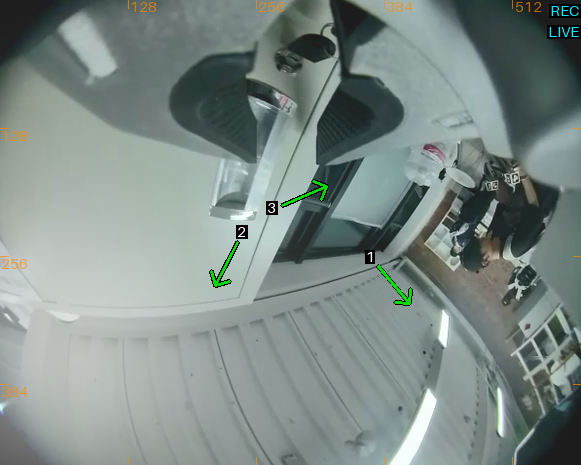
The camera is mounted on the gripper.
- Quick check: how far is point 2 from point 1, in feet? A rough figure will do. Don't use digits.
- Twelve feet
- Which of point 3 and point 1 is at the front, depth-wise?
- Point 3
